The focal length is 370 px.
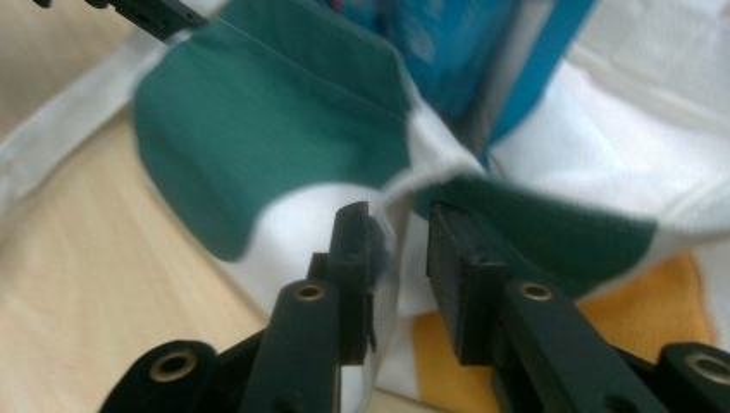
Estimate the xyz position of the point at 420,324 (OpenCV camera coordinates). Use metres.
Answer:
(0.024, 0.049, 0.158)

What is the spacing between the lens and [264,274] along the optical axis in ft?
0.57

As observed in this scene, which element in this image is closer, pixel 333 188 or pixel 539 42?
pixel 539 42

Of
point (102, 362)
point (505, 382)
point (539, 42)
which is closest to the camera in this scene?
point (505, 382)

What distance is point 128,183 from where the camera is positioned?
0.700ft

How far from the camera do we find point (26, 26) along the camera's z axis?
0.28 m

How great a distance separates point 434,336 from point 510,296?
0.10m

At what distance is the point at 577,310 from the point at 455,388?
107mm

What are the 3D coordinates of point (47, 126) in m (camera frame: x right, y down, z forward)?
(-0.191, -0.049, 0.223)

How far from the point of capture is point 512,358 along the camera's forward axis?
67mm

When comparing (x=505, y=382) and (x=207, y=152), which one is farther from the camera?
(x=207, y=152)

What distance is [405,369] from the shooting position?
158 millimetres

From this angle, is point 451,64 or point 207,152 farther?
point 207,152

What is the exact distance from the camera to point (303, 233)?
0.17 meters

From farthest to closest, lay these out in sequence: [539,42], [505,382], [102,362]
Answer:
1. [102,362]
2. [539,42]
3. [505,382]

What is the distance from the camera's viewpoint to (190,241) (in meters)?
0.20

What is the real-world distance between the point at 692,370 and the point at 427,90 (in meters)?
0.11

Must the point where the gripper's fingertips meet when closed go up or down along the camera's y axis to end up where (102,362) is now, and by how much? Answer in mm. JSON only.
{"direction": "down", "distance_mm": 61}

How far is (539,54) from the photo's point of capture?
0.409ft

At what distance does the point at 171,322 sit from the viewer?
175 millimetres

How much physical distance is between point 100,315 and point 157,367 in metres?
0.15

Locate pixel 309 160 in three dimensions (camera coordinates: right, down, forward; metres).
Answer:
(-0.026, -0.022, 0.179)

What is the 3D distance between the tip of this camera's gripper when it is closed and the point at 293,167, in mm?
83

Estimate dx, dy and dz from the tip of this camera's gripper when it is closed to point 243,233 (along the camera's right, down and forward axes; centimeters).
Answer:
(-6.6, 0.4, 6.5)

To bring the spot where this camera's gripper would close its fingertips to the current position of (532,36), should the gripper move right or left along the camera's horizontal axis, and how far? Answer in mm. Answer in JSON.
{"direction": "right", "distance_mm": 46}

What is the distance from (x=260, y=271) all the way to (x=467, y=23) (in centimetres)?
13.3

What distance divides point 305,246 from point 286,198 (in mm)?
25
